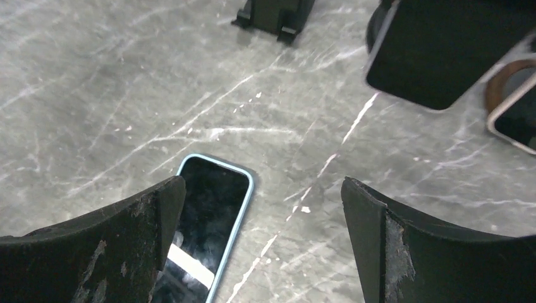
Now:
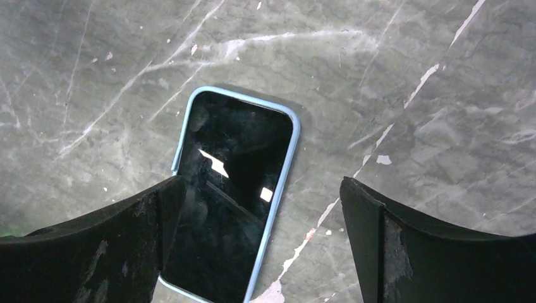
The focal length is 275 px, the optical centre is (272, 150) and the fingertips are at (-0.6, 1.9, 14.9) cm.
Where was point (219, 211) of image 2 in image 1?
[192, 240]
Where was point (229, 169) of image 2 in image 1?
[203, 209]
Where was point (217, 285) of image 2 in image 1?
out of view
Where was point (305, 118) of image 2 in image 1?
[257, 179]
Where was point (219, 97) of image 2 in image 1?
[203, 161]
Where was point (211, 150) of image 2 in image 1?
[193, 196]
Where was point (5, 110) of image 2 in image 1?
[29, 157]
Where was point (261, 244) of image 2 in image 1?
[219, 269]
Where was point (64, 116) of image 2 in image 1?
[80, 166]
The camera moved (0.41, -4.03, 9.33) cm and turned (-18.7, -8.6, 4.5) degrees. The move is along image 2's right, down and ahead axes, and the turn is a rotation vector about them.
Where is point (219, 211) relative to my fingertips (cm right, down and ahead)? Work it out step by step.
In image 1: (192, 240)
Lens distortion: small
Without the rotation = (192, 240) rotated by (18.7, 8.6, -4.5) degrees = (242, 150)
Parallax in y = 150 - 211 = -61 px
Pixels from centre = 150 - 150 = 0 px
Depth = (focal length * move down - pixels from centre * move ahead) / parallax = (275 * (-4.03) - 0 * 9.33) / (-61) = (-1108.25 - 0) / (-61) = -1108.25 / (-61) = 18.2 cm
Right of the camera = (x - centre x) * depth / focal length = (219 - 272) * 18.2 / 275 = -3.5 cm
Down from the camera = (y - centre y) * depth / focal length = (211 - 150) * 18.2 / 275 = 4.0 cm
Offset = (right, down, depth) - fingertips = (-3.5, 4.0, 18.2) - (-0.6, 1.9, 14.9) = (-2.9, 2.1, 3.3) cm
Between the fingers? no
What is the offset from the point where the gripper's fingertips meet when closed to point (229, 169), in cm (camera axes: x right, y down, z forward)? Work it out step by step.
In image 1: (203, 209)
Lens distortion: small
Without the rotation = (203, 209) rotated by (18.7, 8.6, -4.5) degrees = (248, 121)
Parallax in y = 121 - 169 = -48 px
Pixels from centre = 121 - 150 = -29 px
Depth = (focal length * move down - pixels from centre * move ahead) / parallax = (275 * (-4.03) - (-29) * 9.33) / (-48) = (-1108.25 - (-270.57)) / (-48) = -837.68 / (-48) = 17.5 cm
Right of the camera = (x - centre x) * depth / focal length = (229 - 272) * 17.5 / 275 = -2.7 cm
Down from the camera = (y - centre y) * depth / focal length = (169 - 150) * 17.5 / 275 = 1.2 cm
Offset = (right, down, depth) - fingertips = (-2.7, 1.2, 17.5) - (-0.6, 1.9, 14.9) = (-2.1, -0.7, 2.6) cm
Between the fingers? no
